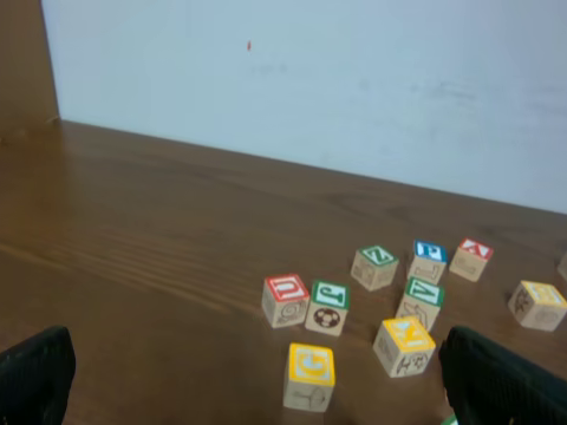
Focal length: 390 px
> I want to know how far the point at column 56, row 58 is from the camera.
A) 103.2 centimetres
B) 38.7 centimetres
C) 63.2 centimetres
C) 63.2 centimetres
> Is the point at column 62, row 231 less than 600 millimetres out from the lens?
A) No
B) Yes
B) Yes
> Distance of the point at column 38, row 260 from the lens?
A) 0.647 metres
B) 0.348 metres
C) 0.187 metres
B) 0.348 metres
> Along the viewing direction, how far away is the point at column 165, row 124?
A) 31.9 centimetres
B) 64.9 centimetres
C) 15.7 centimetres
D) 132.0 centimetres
B) 64.9 centimetres
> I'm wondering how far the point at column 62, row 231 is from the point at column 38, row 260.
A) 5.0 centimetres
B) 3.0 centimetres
A) 5.0 centimetres
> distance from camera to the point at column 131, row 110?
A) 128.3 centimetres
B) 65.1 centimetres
B) 65.1 centimetres
